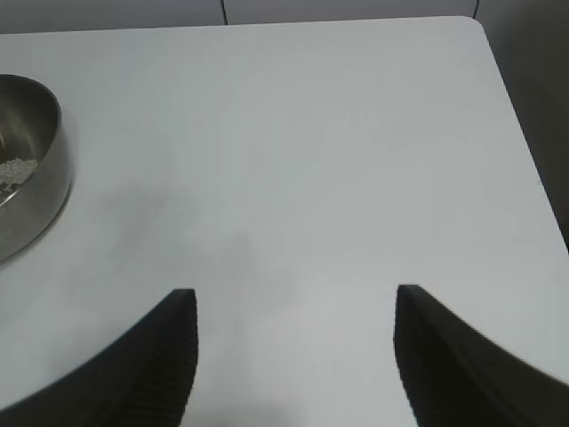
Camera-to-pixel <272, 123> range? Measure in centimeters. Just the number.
49.5
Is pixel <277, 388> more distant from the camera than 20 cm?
yes
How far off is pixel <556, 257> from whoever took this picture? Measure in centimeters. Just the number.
37.3
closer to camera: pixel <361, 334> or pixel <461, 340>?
pixel <461, 340>
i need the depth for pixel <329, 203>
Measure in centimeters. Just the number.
41.8
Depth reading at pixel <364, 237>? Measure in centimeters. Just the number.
39.2
